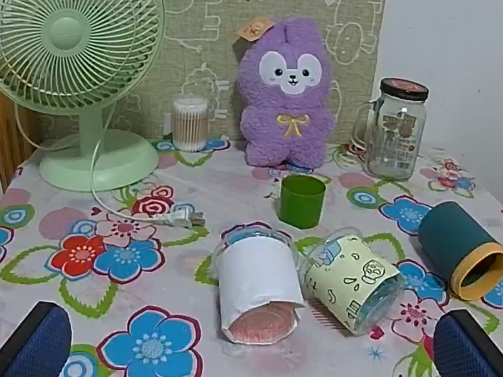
What's the z-distance of the small green cup from the camera in millimeters?
495mm.

Does the small green cup have a width larger than 100mm? Return a boolean.
False

Which has the larger distance to the camera, the green desk fan or the cotton swab jar?
The cotton swab jar.

How far away from the viewer does the purple plush rabbit sit in millimeters?
609mm.

What's the distance to the lid from the camera position in millimeters?
578mm.

